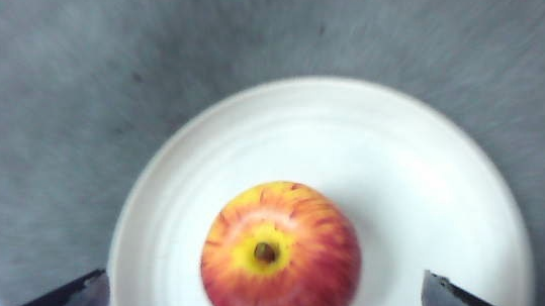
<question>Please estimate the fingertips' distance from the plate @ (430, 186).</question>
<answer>5.4 inches</answer>
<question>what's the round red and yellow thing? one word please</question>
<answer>apple</answer>
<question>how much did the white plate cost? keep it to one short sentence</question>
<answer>i can't tell what the plate cost from a photo.</answer>
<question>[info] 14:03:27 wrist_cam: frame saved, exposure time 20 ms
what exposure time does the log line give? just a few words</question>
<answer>20 ms</answer>
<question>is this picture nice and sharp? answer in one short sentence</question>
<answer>no, it looks a bit soft and blurry.</answer>
